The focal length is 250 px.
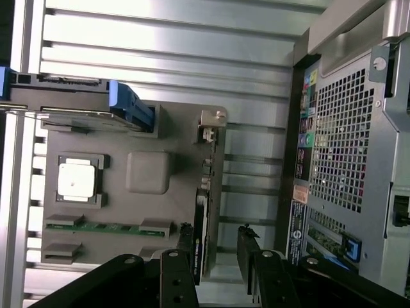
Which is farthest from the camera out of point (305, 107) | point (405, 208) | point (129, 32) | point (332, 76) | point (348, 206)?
point (129, 32)

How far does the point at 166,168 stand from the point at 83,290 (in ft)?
0.34

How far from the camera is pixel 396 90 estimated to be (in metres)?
0.17

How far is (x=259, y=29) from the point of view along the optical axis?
0.32 m

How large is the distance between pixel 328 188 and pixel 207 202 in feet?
0.37

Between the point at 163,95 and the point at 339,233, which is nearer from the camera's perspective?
the point at 339,233

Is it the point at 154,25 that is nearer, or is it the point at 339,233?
the point at 339,233

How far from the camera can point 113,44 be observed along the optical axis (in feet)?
1.03

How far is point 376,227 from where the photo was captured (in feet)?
0.54

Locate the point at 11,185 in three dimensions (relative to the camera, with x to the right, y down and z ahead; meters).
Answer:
(-0.241, 0.035, 0.312)

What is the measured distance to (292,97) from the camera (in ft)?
1.00

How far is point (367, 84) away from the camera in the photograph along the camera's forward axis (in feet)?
0.62

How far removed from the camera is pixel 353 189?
194 millimetres

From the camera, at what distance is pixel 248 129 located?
32.3cm

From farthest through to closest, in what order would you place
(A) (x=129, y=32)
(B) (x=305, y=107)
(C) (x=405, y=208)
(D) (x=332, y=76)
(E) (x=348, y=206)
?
(A) (x=129, y=32) > (B) (x=305, y=107) > (D) (x=332, y=76) > (E) (x=348, y=206) > (C) (x=405, y=208)

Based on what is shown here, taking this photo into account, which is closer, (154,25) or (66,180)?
(66,180)

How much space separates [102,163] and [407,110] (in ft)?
0.96

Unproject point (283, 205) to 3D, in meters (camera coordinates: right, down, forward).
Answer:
(0.096, 0.059, 0.310)

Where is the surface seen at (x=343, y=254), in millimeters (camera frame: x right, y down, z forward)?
(111, 77, 198)

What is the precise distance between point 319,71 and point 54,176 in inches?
12.93

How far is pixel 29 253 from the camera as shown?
317 millimetres

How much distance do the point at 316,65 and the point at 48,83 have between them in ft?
0.84

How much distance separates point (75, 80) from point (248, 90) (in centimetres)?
21.4
